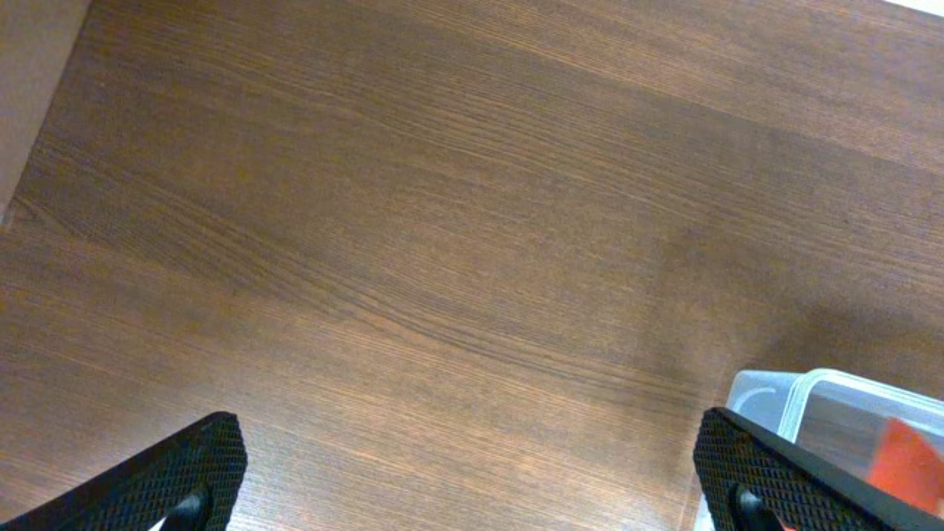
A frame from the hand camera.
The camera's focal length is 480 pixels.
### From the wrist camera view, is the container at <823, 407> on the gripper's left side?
Nope.

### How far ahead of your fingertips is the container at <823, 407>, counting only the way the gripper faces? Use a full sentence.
The forward offset of the container at <823, 407> from the gripper's fingertips along the gripper's pointing direction is 236 millimetres.

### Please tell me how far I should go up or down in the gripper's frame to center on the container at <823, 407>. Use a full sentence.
In the gripper frame, the vertical correction needed to align with the container at <823, 407> is 210 millimetres down.

